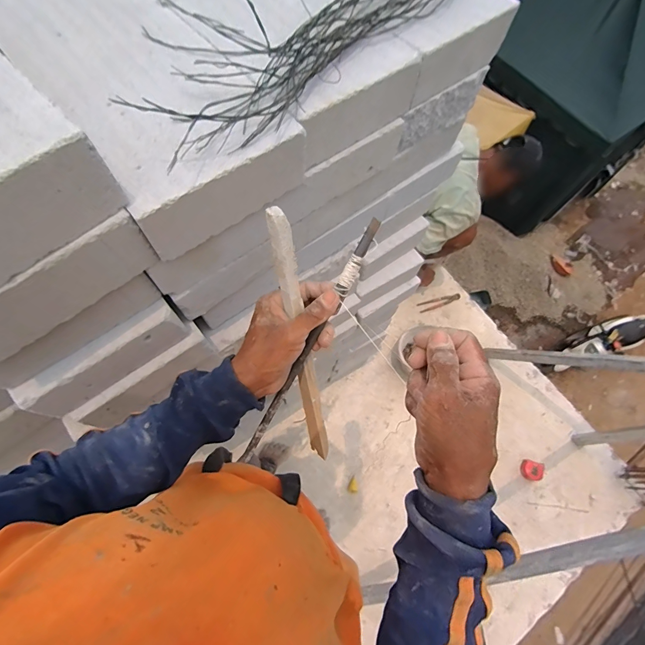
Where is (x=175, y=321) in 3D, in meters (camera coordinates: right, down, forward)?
(-0.195, -0.001, 0.456)

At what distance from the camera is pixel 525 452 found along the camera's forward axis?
148.9cm

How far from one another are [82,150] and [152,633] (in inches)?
12.29

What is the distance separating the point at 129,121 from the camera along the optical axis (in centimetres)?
36.3

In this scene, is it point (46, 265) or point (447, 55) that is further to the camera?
point (447, 55)

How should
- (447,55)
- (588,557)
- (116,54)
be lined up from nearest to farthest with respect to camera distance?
(116,54) → (447,55) → (588,557)

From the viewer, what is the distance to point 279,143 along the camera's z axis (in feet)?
1.189

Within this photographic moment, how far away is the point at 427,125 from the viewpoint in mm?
561

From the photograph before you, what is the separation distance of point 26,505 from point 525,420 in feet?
5.731

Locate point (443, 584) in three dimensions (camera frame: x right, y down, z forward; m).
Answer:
(0.093, 0.202, 0.263)

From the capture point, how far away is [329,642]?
233 mm

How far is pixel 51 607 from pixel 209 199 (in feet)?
1.069

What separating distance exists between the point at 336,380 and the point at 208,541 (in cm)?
126.6

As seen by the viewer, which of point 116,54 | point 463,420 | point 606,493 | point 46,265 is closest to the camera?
point 463,420

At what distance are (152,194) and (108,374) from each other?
0.842 feet

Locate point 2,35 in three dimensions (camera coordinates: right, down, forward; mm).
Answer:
(-378, -339, 410)

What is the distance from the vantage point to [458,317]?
5.745ft

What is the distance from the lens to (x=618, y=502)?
1.440 metres

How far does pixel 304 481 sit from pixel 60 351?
1176 mm

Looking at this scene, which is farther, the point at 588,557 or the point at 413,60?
the point at 588,557

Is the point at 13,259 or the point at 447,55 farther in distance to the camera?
the point at 447,55

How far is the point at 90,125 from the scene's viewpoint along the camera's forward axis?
358mm

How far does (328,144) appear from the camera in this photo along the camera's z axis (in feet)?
1.423
